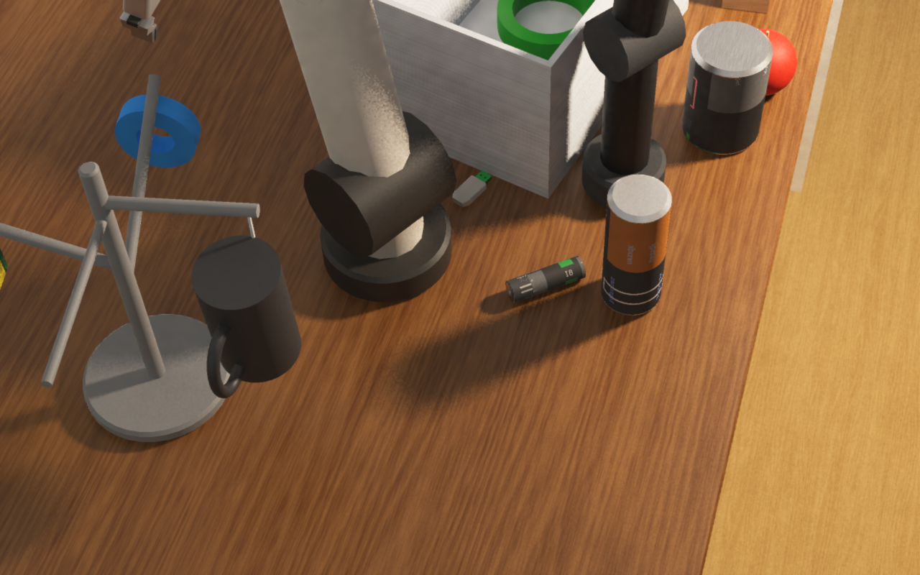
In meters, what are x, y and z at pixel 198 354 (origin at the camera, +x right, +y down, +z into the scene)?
(-0.226, 0.058, 1.314)

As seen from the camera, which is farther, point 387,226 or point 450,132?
point 450,132

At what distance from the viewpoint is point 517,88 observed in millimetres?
1336

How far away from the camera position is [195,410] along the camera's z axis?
4.195ft

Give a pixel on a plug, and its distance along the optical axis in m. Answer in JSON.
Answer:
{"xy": [471, 189], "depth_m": 1.427}

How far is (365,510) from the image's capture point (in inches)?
48.46

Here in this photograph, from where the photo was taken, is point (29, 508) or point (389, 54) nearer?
point (29, 508)

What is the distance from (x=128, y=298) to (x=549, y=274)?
1.215ft

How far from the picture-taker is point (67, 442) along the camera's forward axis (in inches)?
50.39

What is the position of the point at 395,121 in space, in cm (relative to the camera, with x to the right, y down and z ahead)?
(-5.3, -13.7, 125.5)

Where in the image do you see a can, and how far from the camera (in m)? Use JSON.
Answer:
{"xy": [726, 87], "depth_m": 1.380}

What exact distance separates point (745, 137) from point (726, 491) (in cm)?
71.1

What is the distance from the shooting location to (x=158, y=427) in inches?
49.99

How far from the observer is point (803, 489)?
2.009 meters

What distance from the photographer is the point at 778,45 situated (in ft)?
4.789

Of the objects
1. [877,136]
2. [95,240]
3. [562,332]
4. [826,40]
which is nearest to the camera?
[95,240]

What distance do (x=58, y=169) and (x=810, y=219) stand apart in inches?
48.44

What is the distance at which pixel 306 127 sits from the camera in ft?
4.904

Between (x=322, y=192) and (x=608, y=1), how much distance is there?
310mm
